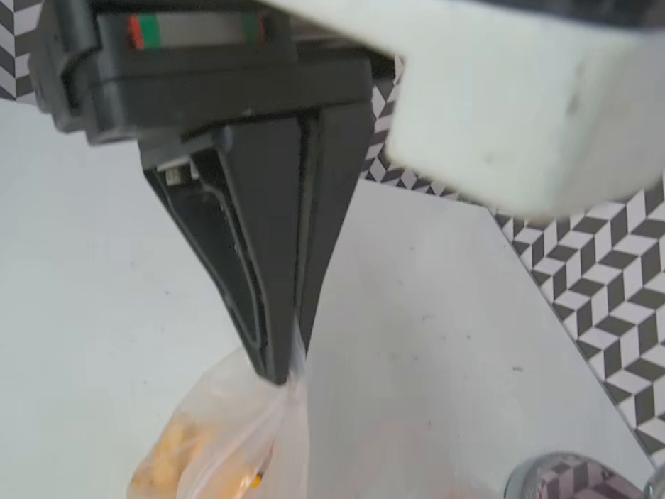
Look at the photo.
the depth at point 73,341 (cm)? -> 33.1
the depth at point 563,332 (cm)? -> 65.5
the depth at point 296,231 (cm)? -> 14.3
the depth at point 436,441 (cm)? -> 45.0
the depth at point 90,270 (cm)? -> 37.2
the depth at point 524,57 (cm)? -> 6.5
